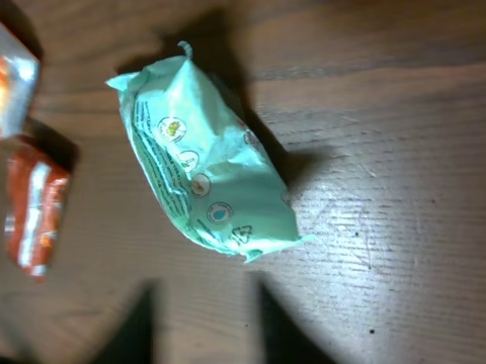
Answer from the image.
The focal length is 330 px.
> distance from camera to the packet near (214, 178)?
5.9in
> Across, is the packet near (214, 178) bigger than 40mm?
Yes
